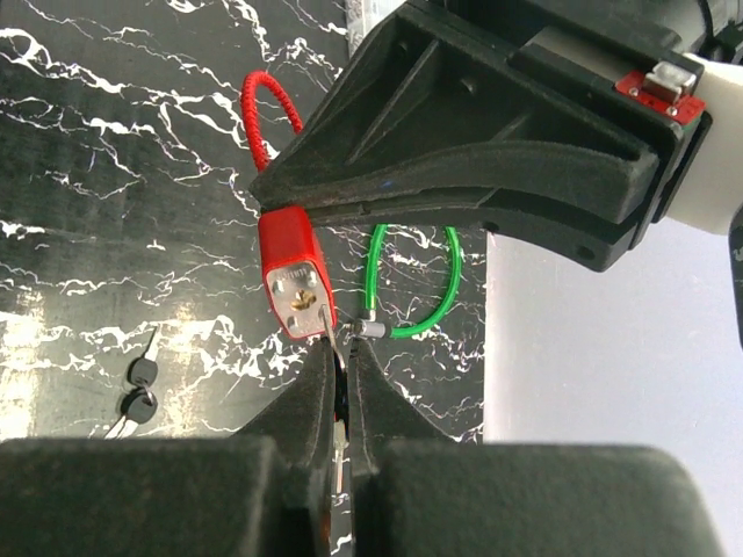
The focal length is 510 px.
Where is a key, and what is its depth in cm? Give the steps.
Position in the image: (141, 374)
Endpoints: (135, 386), (160, 336)
Apparent size = √((160 − 135)² + (386 − 336)²) = 56 px
Actual size ≈ 4.5 cm
Depth = focal length × actual size / apparent size = 510 × 4.5 / 56 = 41.0 cm
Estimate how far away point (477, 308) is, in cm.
81.9
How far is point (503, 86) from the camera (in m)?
0.145
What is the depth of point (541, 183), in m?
0.143
